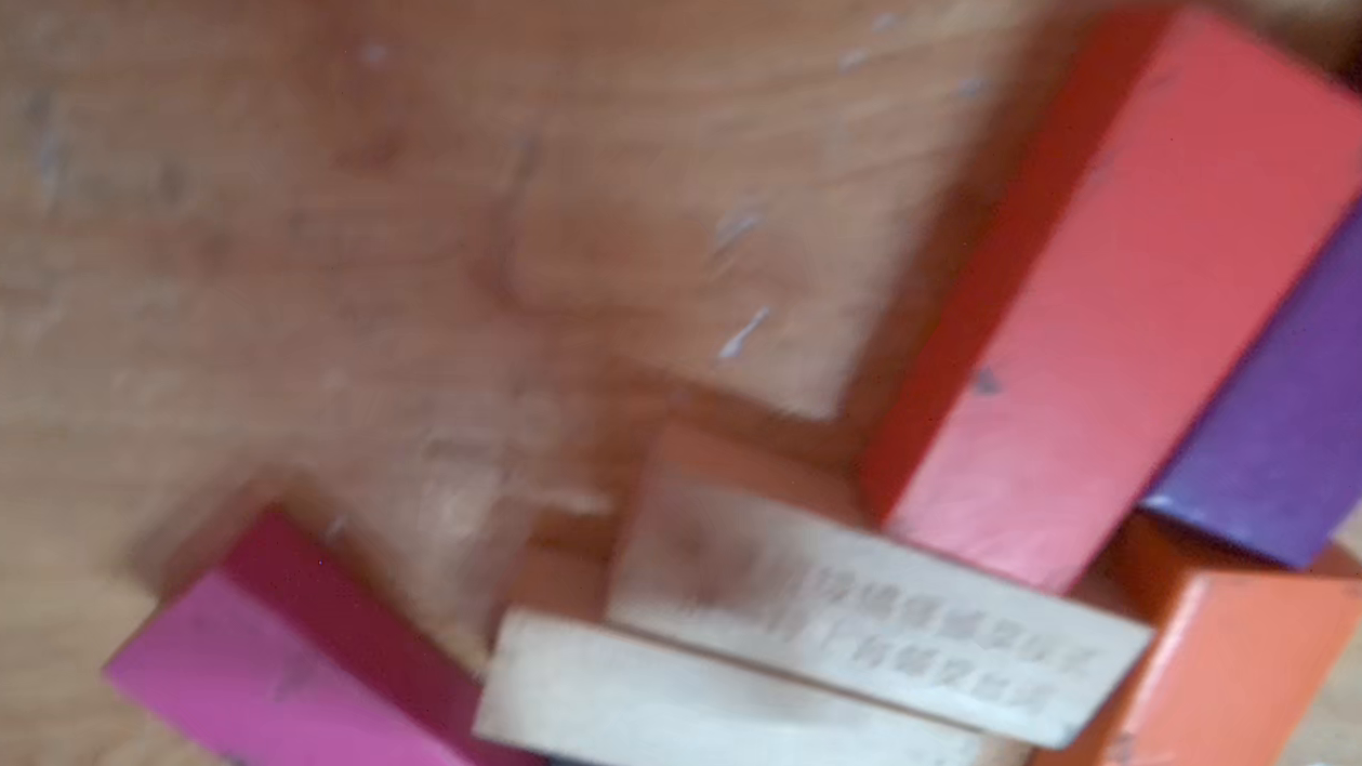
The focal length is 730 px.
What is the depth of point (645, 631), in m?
0.11
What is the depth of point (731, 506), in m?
0.10
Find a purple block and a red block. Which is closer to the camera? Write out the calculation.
Purple block: pixel (278, 664), depth ≈ 10.4 cm
Red block: pixel (1201, 159), depth ≈ 7.8 cm
Compare the depths: 7.8 < 10.4
Closer: red block
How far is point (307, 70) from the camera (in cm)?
8.3
